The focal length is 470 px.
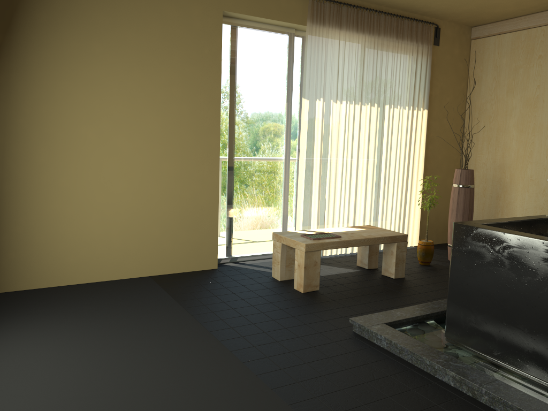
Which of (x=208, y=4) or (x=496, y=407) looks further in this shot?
(x=208, y=4)

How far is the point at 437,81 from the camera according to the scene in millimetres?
5572

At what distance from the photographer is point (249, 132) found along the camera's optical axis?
4606 mm

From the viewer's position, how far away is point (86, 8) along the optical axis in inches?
142

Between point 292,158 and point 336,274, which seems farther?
point 292,158

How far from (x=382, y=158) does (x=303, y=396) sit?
3.48 m

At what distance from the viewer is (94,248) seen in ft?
12.6

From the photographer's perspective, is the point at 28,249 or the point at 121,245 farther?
the point at 121,245

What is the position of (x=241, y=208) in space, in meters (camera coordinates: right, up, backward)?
(-0.32, -0.10, -4.66)

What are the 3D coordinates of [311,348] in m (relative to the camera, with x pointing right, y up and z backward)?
(0.22, -0.87, -2.75)

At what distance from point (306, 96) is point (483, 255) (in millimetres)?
2545

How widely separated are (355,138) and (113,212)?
8.36 ft

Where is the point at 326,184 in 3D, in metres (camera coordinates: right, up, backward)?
(0.54, 0.14, -4.89)

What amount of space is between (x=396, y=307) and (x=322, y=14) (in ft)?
9.40

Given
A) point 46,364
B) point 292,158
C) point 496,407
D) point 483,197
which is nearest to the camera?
point 496,407

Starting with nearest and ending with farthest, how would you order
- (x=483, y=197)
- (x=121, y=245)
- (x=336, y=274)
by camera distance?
(x=121, y=245)
(x=336, y=274)
(x=483, y=197)

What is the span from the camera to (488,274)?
8.55 feet

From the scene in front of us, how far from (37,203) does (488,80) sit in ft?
16.3

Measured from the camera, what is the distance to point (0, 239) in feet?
11.5

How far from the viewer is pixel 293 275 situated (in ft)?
13.6

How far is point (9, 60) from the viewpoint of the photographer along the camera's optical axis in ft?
11.1

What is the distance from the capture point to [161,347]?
2.71 m

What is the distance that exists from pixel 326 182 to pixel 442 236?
1976 millimetres
